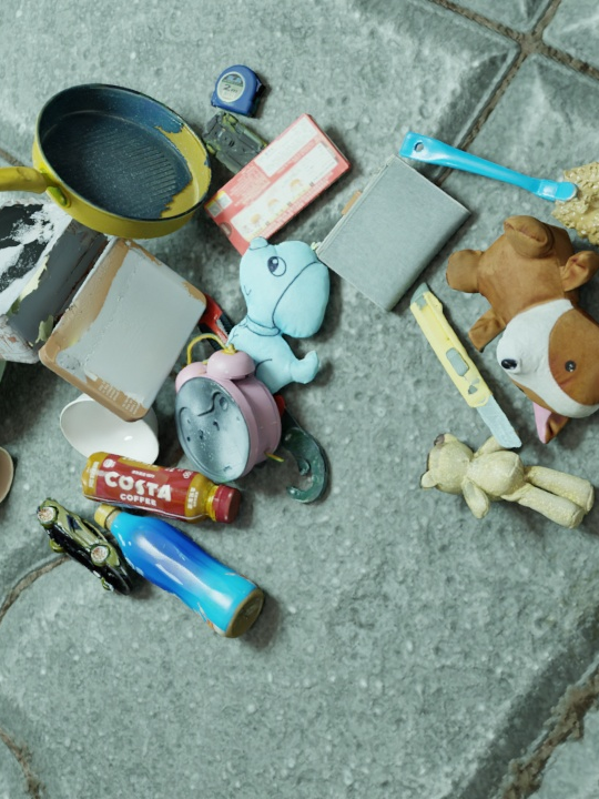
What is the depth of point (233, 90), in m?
1.145
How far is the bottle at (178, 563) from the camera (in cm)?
111.7
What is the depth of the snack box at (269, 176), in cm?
110.8
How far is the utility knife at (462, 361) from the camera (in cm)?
99.2
